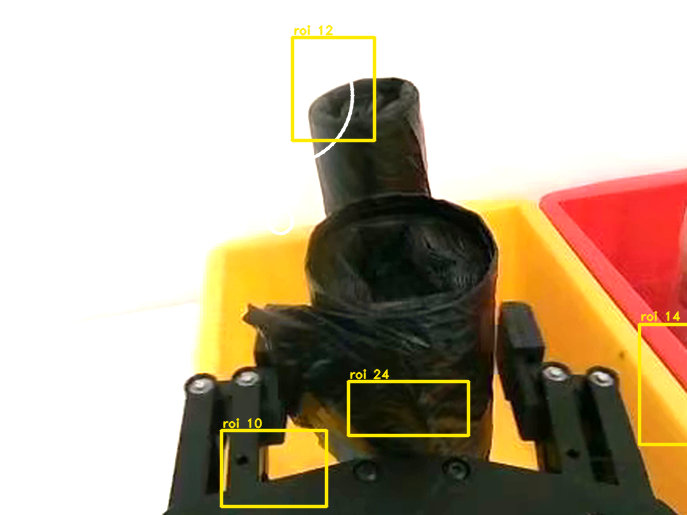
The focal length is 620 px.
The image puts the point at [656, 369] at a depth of 23.5 cm.
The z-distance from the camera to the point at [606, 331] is 26.4 cm.
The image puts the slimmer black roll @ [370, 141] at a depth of 22.6 cm.
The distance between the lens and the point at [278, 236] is 37.0 cm.
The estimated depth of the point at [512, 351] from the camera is 16.3 cm.
